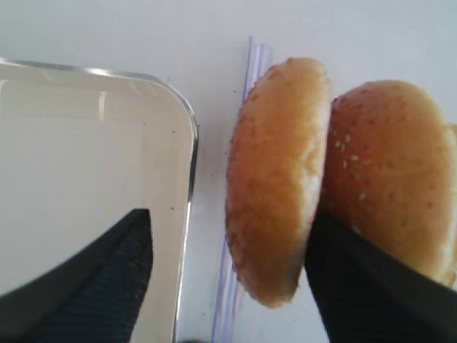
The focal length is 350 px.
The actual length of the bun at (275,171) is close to 8.2 centimeters.
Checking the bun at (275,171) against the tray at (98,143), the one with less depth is the bun.
